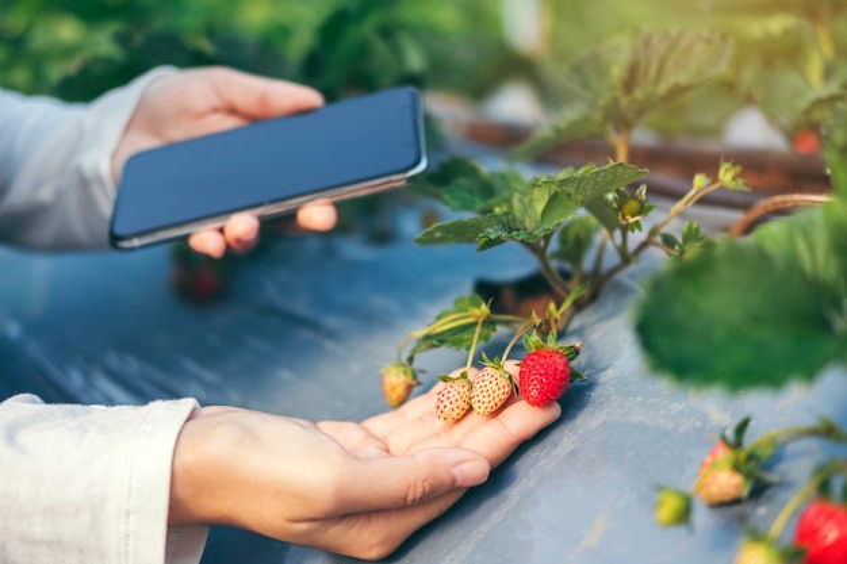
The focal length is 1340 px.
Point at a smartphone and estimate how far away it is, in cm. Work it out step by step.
Position in the image: (269, 168)
Edge pixels: (112, 214), (421, 125)
Size in pixels = √((421 - 112)² + (214 - 125)²) = 322 px
True size ≈ 15.2 cm
Depth = focal length × true size / size in pixels = 1340 × 15.2 / 322 = 63.3 cm
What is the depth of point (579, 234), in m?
0.562
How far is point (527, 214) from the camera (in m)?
0.505
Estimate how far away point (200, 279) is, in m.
0.751
